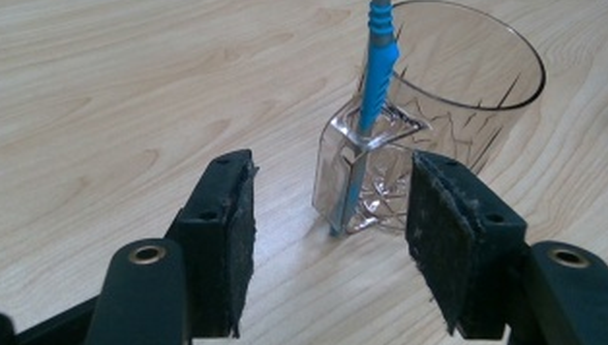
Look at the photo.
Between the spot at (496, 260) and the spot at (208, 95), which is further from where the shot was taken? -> spot at (208, 95)
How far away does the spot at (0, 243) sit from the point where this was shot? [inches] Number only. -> 8.0
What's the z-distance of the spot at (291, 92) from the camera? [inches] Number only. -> 11.8
